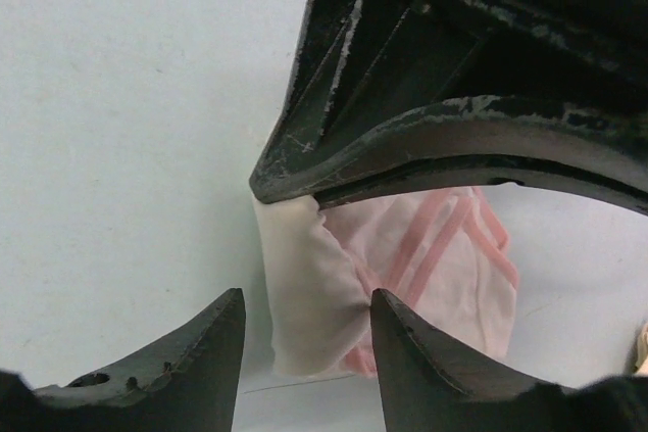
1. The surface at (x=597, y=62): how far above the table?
12.4 cm.
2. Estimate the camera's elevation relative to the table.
14.8 cm.
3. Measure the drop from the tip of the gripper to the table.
2.7 cm.
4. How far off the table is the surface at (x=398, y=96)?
7.6 cm.
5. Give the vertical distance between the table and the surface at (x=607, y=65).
12.5 cm.
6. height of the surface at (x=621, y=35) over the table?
12.7 cm.
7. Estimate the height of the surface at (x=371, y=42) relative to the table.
6.8 cm.
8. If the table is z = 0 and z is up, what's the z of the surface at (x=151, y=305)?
0.0 cm.
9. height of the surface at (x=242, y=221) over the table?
0.0 cm.
